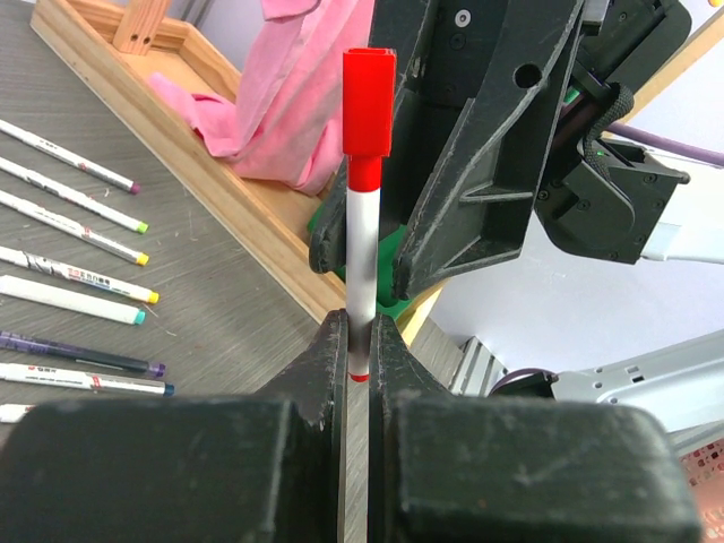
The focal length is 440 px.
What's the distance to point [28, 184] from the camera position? 0.365 meters
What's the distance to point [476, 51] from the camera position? 0.162 meters
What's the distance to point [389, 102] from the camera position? 0.102 meters
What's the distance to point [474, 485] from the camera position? 0.030 meters
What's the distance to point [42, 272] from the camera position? 0.323 meters
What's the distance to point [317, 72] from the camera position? 0.473 meters
